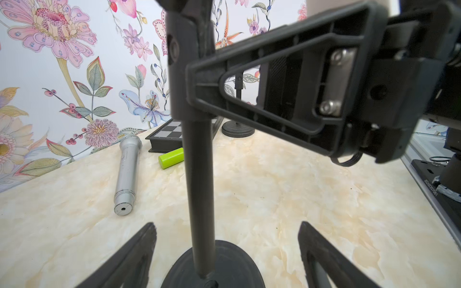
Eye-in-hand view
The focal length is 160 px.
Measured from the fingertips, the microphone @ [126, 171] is 0.295m away.
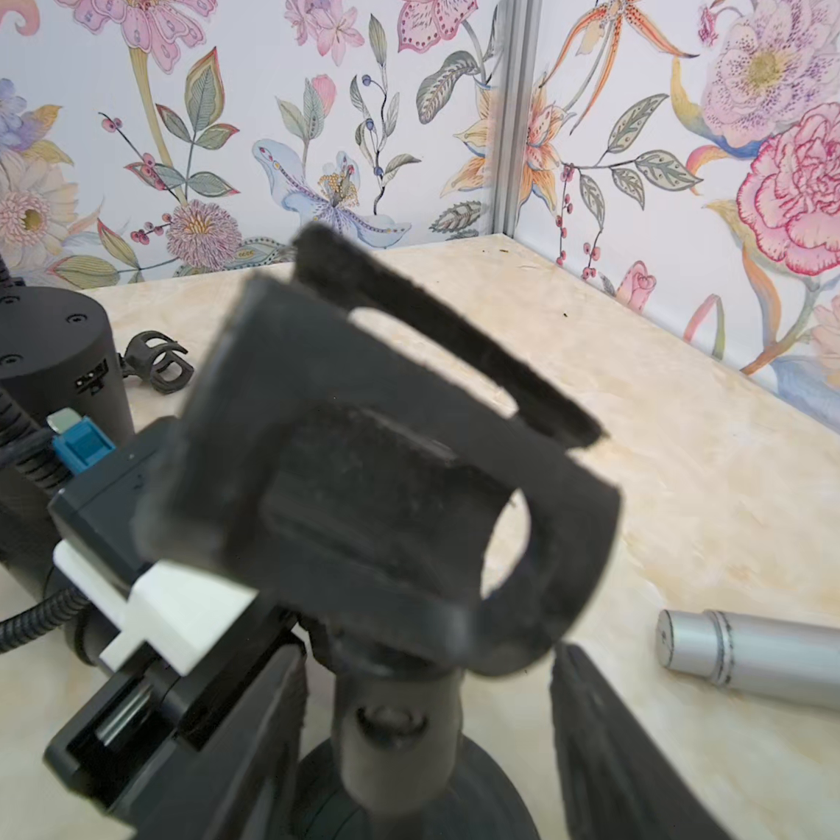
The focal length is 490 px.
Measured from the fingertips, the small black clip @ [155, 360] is 0.419m away.
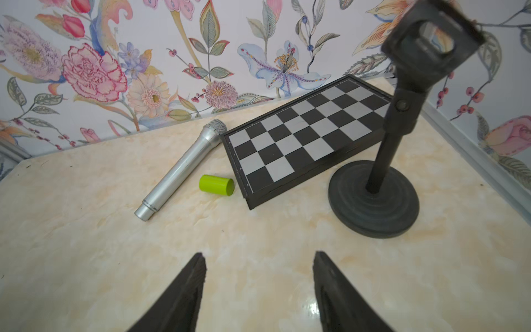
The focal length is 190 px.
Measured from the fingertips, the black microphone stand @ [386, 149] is 0.186m away.
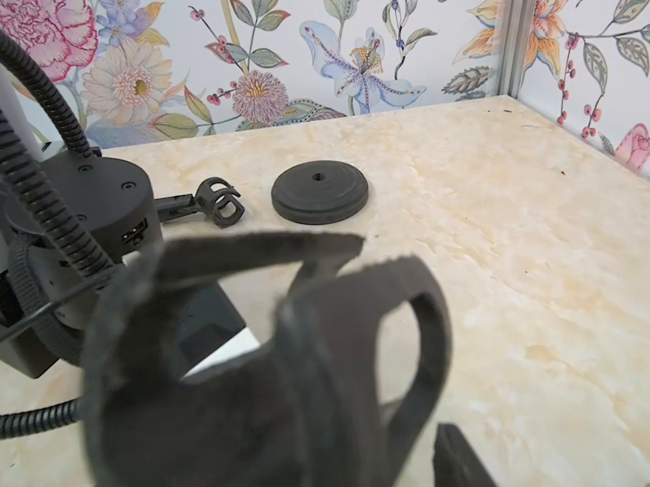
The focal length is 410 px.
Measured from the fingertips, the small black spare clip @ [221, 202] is 0.396m away.
